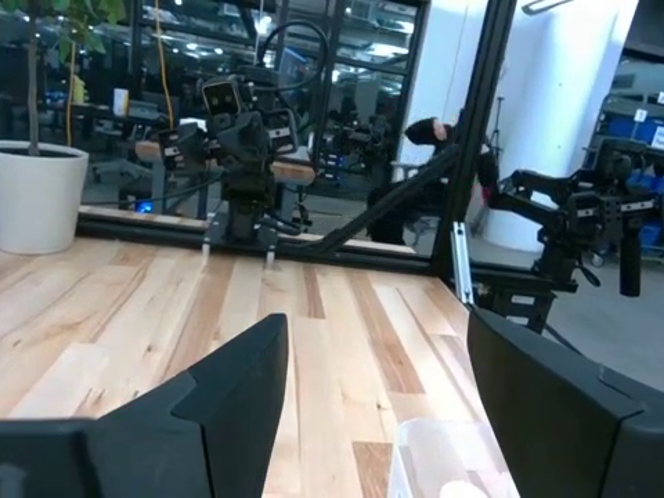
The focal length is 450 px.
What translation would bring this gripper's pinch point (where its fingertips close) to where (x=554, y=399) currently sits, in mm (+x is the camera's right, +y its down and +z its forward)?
(24, 3, -40)

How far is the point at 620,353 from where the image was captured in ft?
7.632

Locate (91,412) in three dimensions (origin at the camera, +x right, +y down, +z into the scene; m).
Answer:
(-0.190, 0.130, 0.351)

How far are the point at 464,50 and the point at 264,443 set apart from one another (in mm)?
4144

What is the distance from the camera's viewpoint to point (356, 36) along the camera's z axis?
3.846 meters

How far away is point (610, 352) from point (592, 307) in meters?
0.698

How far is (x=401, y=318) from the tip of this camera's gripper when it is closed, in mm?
520

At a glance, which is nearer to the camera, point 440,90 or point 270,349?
point 270,349

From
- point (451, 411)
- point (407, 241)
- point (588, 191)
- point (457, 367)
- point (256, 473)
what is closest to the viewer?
point (256, 473)

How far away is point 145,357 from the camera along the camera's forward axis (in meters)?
0.435

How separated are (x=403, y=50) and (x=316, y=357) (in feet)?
12.741

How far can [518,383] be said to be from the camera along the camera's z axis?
0.265 feet

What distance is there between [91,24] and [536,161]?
3.809 m

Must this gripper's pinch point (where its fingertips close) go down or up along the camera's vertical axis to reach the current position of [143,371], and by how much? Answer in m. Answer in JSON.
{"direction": "down", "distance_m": 0.093}

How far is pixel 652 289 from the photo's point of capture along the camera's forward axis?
3589 mm

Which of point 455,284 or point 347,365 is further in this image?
point 455,284

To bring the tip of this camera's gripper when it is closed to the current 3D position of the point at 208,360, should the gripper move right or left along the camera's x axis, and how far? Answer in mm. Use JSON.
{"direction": "left", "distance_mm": 32}

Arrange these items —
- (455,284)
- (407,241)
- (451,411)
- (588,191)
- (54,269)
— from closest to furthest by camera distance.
(451,411)
(54,269)
(455,284)
(588,191)
(407,241)

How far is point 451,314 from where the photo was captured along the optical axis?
66.2 centimetres

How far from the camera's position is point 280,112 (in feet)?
1.891

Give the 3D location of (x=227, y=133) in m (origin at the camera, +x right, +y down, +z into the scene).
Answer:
(-0.126, -0.139, 0.542)

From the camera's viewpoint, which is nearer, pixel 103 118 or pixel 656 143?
pixel 103 118

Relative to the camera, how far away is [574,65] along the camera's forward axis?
354.8 centimetres

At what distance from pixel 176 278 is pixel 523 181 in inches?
25.73

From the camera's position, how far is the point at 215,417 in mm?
61

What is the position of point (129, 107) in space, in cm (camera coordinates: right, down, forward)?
(-148.6, -104.0, 328.6)

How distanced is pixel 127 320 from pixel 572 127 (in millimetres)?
3964
